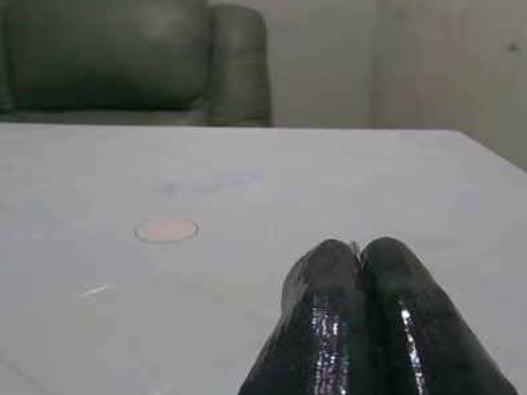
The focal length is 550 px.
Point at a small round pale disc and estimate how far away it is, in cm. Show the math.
Pixel: (168, 230)
Edges: (136, 231), (197, 231)
Apparent size = 197 − 136 = 61 px
Real size ≈ 4.9 cm
Depth = focal length × real size ÷ apparent size = 550 × 4.9 ÷ 61 = 44.2 cm
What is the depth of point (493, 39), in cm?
94.8
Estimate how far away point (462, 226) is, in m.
0.464
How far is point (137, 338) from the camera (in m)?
0.301
